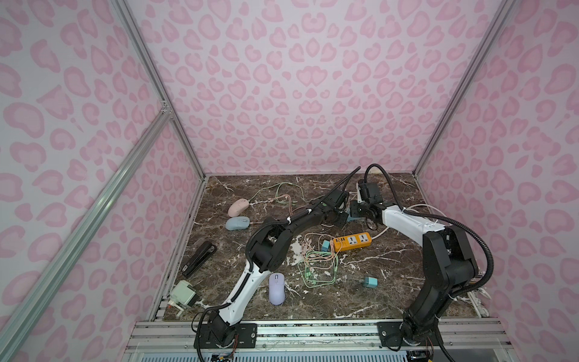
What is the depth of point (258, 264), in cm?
62.9
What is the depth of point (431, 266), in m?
0.51
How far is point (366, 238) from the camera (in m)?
0.96
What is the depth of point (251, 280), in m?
0.62
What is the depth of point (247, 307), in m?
0.81
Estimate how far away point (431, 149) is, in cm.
112.2
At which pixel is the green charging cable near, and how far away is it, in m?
(301, 268), 0.902 m
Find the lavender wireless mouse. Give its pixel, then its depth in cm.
(276, 280), 84.3 cm
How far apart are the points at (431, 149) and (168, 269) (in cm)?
133.9
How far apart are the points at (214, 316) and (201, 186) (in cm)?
75.5
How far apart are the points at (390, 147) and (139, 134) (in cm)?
110.1
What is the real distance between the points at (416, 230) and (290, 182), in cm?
73.1
